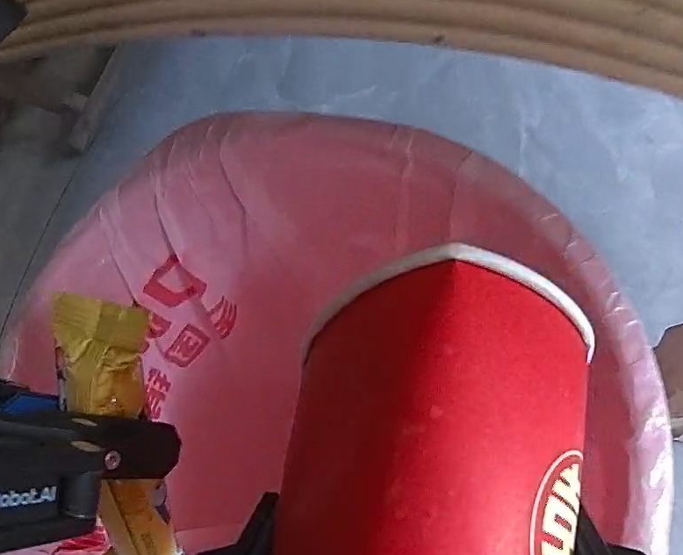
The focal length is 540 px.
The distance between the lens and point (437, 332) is 92 millimetres.
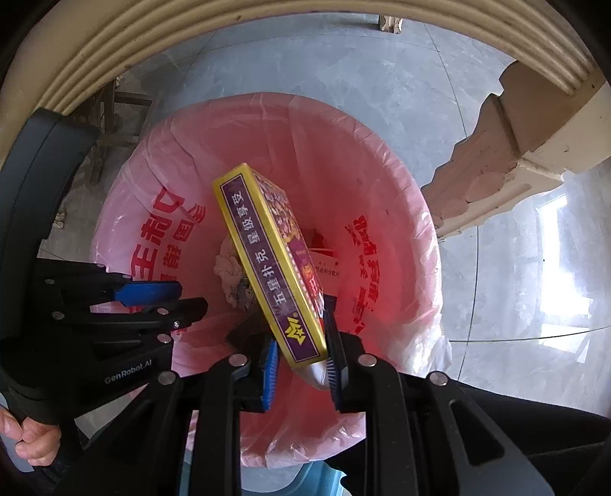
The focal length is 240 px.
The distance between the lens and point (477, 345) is 323 millimetres.
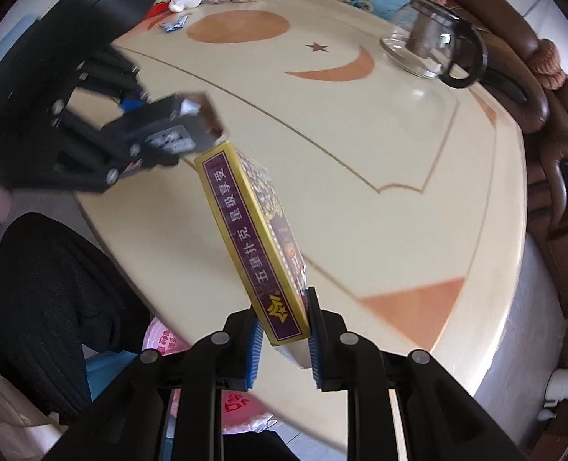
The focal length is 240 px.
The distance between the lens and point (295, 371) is 165 millimetres.
